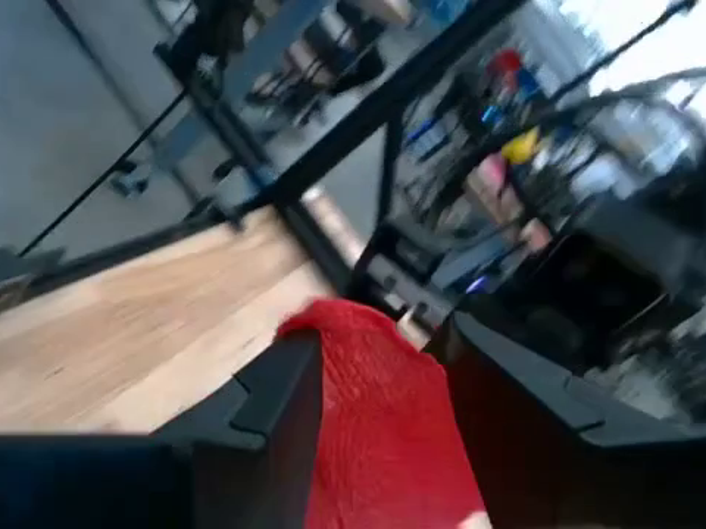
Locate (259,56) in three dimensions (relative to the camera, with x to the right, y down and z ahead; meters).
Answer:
(-0.259, -0.575, 1.306)

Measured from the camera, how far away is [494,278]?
0.240 m

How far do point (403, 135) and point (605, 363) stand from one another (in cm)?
45.3

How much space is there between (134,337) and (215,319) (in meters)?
0.097

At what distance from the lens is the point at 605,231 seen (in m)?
0.203

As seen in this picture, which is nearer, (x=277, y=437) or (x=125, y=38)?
(x=277, y=437)

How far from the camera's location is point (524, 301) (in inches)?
8.57

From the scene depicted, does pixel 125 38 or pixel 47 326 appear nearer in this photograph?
pixel 47 326

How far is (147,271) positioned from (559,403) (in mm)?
446

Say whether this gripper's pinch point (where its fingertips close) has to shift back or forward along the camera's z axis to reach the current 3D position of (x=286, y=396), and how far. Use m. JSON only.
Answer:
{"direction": "back", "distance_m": 0.041}

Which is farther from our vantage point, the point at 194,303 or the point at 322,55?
the point at 322,55

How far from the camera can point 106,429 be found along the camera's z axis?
1.116ft

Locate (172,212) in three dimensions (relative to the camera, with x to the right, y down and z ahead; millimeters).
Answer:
(-638, -185, 1667)

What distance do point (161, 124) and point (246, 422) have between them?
2072 millimetres

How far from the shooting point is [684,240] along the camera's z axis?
0.204m

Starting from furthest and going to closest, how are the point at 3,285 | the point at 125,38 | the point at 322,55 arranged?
the point at 125,38 → the point at 322,55 → the point at 3,285

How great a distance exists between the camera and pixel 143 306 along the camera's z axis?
0.426m

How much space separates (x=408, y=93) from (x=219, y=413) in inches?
22.84

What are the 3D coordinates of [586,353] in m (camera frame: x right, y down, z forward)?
(0.103, 0.039, 0.215)

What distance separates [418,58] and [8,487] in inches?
24.06

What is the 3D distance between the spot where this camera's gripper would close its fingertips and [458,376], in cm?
2.1

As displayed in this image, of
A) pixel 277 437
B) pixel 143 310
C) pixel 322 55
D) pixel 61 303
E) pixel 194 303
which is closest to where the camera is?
pixel 277 437

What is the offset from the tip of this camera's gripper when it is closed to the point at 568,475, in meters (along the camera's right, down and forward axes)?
(0.020, 0.008, -0.050)

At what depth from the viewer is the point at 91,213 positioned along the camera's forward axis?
1398 mm

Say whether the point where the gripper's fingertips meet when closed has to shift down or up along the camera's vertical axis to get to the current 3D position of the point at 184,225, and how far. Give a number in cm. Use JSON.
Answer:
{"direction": "up", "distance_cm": 6.2}

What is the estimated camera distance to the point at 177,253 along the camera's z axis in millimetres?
496

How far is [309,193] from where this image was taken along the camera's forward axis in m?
0.686
